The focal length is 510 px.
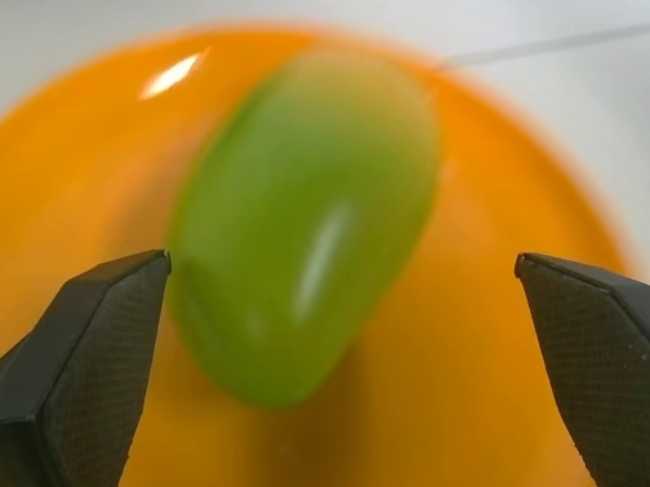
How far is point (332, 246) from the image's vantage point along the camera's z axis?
10.9 centimetres

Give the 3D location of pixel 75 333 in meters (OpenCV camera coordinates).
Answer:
(-0.032, 0.012, 0.065)

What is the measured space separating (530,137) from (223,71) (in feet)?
0.386

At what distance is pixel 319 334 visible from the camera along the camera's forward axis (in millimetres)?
106

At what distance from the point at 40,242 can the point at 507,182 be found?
15.5 centimetres

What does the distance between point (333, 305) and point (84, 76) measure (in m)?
0.124

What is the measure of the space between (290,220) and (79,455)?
59 millimetres

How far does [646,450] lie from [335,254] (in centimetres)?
6.2

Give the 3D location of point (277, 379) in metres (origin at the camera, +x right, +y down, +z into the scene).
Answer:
(-0.010, 0.028, 0.106)

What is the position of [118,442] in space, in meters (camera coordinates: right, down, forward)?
(-0.030, 0.029, 0.073)

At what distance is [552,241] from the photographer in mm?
176

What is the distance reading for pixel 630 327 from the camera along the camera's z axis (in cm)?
7.1

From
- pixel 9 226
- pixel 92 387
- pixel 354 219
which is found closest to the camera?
pixel 92 387

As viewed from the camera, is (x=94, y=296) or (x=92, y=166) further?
(x=92, y=166)

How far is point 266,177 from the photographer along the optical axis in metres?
0.111

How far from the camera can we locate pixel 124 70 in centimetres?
17.5

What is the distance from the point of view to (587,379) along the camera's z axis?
0.082 metres

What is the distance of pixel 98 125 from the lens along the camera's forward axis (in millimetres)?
170

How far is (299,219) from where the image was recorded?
107mm

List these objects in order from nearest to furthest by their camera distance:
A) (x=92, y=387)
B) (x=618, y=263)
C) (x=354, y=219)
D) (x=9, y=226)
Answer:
(x=92, y=387) → (x=354, y=219) → (x=9, y=226) → (x=618, y=263)

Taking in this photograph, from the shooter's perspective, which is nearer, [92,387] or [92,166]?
[92,387]

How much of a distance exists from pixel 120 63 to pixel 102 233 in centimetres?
6.5

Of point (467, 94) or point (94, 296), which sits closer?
point (94, 296)
